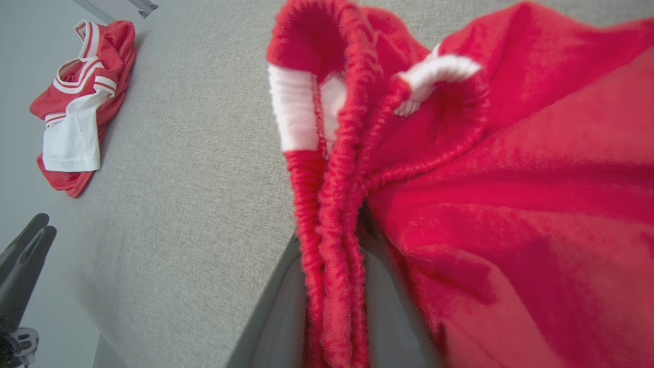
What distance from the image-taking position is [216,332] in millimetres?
169

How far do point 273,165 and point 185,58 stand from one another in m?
0.207

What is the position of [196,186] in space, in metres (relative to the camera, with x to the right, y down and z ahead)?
(-0.107, 0.003, 0.208)

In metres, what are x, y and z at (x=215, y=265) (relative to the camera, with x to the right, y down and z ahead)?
(-0.078, 0.059, 0.177)

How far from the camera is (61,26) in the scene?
0.604m

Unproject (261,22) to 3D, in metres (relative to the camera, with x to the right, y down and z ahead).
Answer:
(-0.059, -0.147, 0.228)

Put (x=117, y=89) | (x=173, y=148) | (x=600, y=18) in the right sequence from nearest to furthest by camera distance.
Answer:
(x=600, y=18) → (x=173, y=148) → (x=117, y=89)

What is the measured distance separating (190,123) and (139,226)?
11.1cm

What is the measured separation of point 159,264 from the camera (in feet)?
0.696

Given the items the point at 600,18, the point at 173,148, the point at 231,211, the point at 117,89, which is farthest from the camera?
the point at 117,89

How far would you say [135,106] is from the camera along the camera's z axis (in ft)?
1.026

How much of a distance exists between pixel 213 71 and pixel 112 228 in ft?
0.673

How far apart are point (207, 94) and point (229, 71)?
0.100 feet

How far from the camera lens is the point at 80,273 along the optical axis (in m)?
0.296

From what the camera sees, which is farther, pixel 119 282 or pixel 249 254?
pixel 119 282

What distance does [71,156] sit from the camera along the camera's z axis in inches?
12.34

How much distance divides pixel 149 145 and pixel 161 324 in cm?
17.7

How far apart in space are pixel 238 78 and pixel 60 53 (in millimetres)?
765

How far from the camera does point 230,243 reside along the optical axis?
174 mm

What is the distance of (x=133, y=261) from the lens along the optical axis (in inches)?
9.26

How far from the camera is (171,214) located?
0.217 metres

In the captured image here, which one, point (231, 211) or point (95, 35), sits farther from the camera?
point (95, 35)

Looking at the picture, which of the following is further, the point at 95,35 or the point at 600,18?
the point at 95,35
